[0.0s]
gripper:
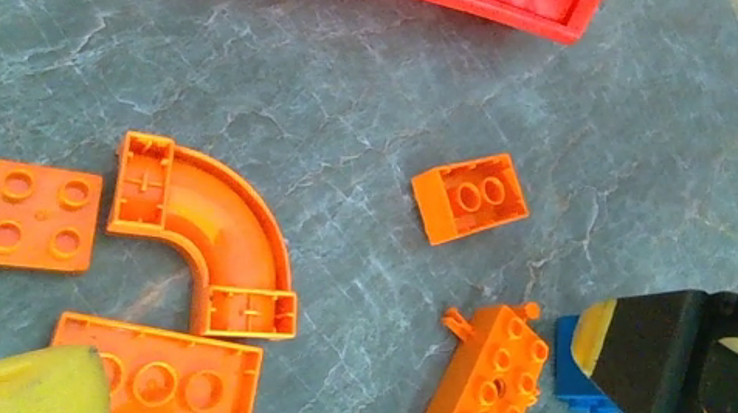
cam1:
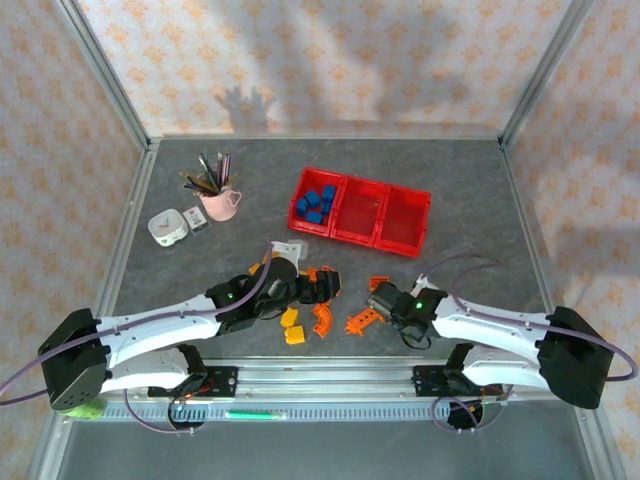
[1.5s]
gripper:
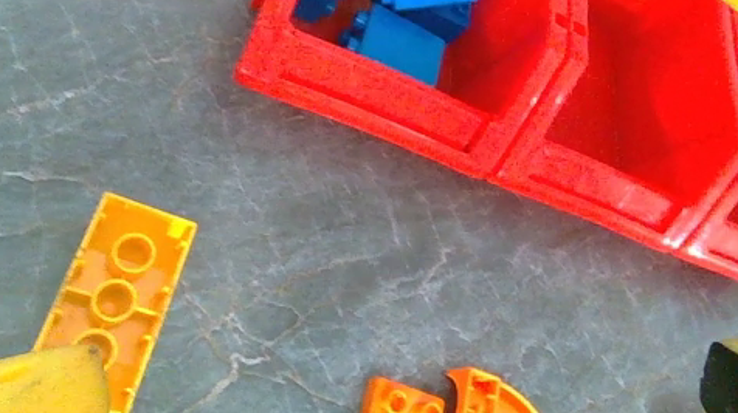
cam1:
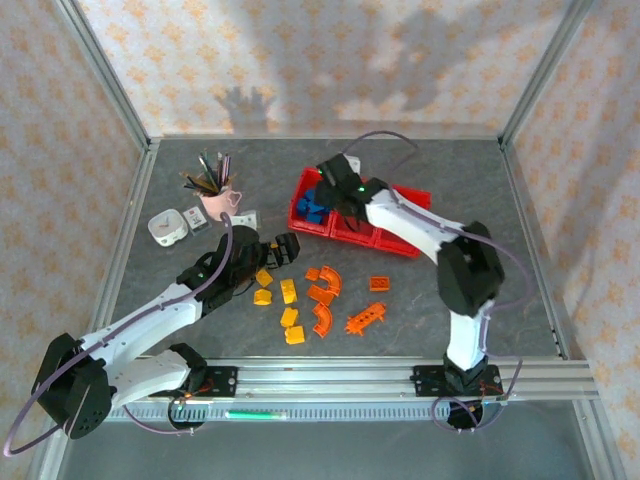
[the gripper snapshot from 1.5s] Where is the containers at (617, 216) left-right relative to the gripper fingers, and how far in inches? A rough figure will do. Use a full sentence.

Centering the tool tip on the containers at (617, 216) calls for a sideways translation of 4 inches right.

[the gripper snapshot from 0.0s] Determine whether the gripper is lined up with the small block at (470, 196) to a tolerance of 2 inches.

No.

